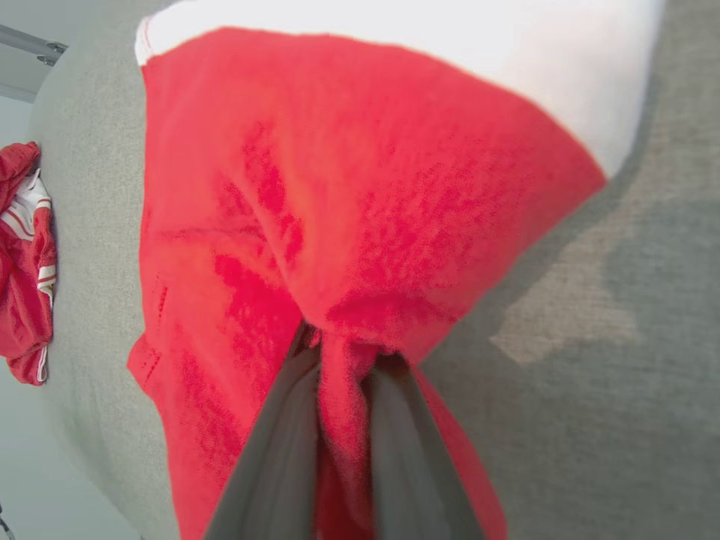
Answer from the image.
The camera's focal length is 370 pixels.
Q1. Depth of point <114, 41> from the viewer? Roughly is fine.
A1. 27 cm

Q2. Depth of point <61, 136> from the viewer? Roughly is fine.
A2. 33 cm

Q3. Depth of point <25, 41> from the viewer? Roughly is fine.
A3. 74 cm

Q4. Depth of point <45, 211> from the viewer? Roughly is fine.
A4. 33 cm

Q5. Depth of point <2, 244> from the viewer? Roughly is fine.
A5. 34 cm

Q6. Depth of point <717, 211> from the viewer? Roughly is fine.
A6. 9 cm

